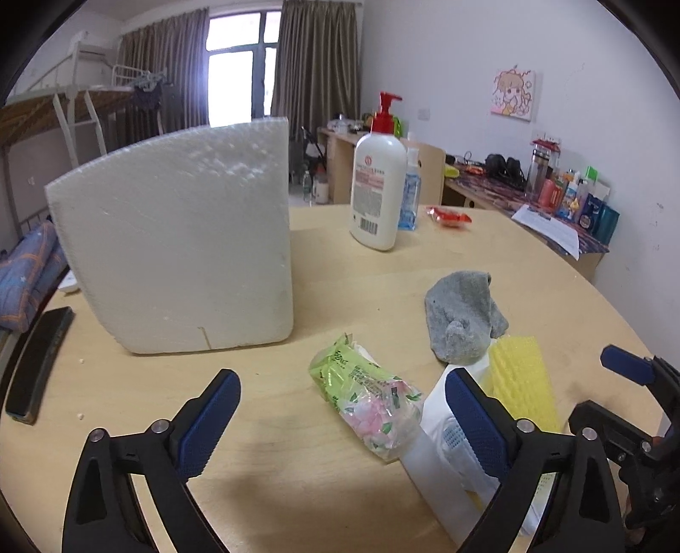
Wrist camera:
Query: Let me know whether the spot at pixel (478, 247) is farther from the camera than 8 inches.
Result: Yes
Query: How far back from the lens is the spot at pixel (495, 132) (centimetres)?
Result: 103.5 centimetres or so.
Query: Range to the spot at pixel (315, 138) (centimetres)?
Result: It's roughly 283.1 centimetres from the lens.
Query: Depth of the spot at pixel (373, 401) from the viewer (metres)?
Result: Maybe 0.128 metres.
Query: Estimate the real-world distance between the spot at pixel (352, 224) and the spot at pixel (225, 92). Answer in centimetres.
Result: Around 357.0 centimetres.
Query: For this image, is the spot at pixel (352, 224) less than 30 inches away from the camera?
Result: Yes
